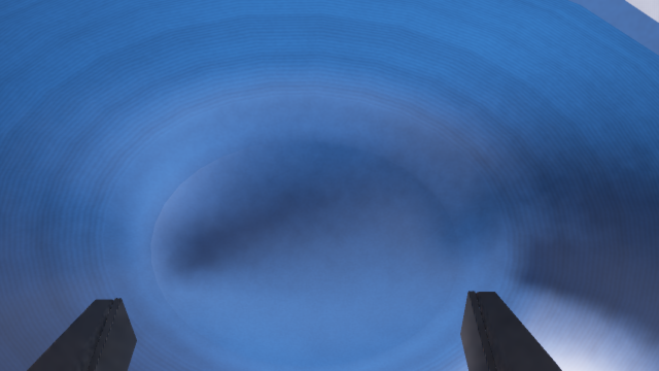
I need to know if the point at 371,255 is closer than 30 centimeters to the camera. Yes
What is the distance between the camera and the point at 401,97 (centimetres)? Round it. 11 centimeters
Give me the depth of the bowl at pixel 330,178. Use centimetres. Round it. 13 centimeters
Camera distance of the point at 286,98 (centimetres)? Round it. 12 centimeters
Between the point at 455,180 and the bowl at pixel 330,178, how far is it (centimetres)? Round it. 3 centimeters
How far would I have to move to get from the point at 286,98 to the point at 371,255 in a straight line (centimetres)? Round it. 5 centimeters
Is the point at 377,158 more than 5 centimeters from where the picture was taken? Yes
